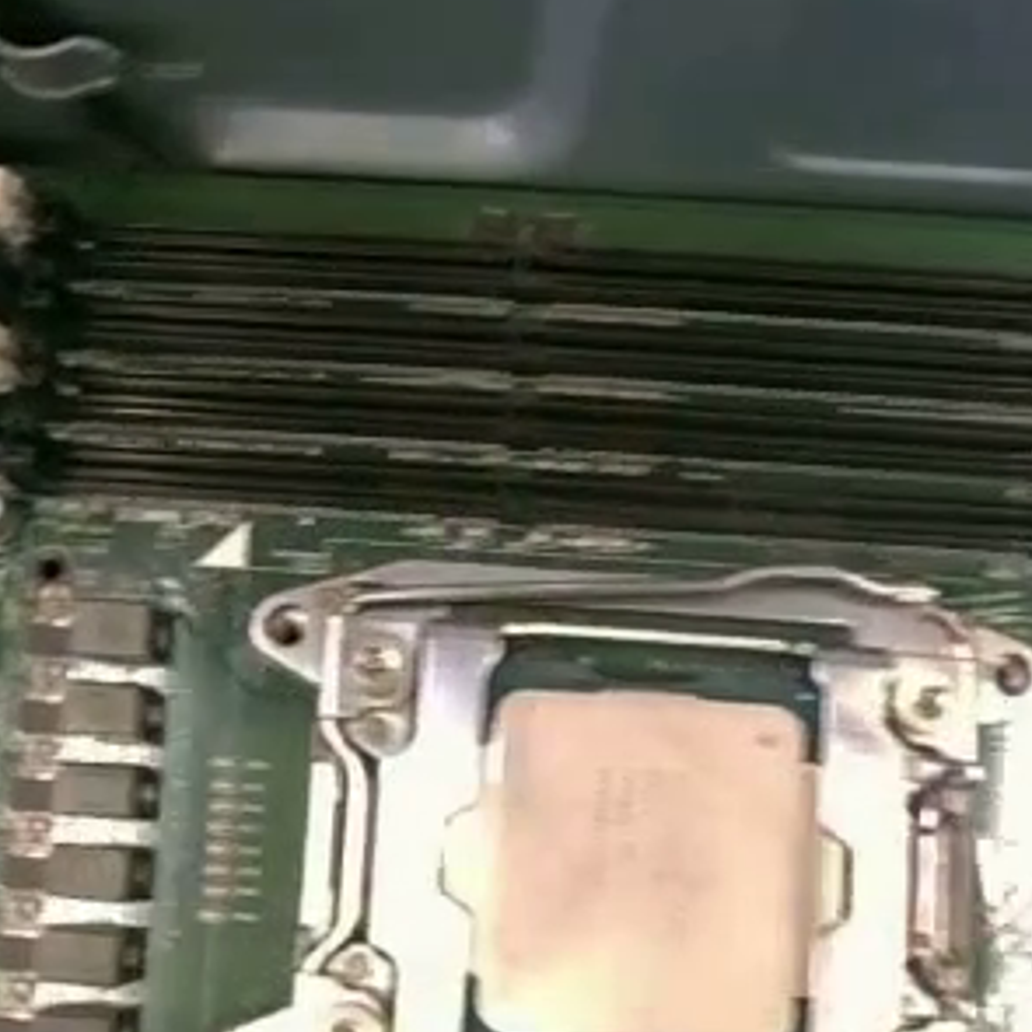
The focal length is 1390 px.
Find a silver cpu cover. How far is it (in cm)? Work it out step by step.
Position in the image: (666, 865)
Edge pixels: (306, 848), (973, 884)
Apparent size = √((973 − 306)² + (884 − 848)²) = 668 px
Real size ≈ 8.3 cm
Distance = focal length × real size / apparent size = 1390 × 8.3 / 668 = 17.3 cm
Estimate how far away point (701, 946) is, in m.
0.168
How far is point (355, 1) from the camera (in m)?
0.158
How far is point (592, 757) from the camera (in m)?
0.172
